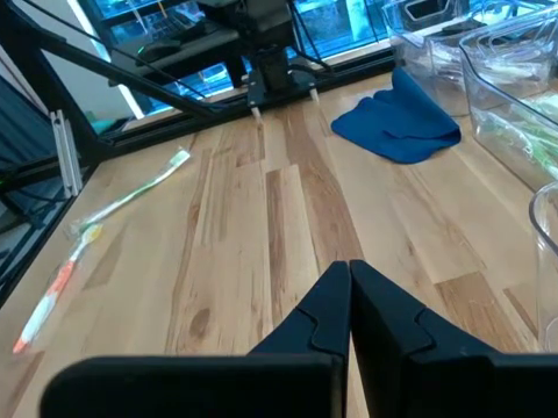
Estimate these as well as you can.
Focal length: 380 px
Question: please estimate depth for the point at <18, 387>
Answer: Approximately 13.7 inches.

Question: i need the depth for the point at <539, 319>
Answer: Approximately 9.2 inches.

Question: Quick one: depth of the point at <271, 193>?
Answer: Approximately 18.1 inches.

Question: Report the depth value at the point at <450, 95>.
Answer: Approximately 19.6 inches.

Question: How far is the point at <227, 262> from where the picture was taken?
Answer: Approximately 15.1 inches.

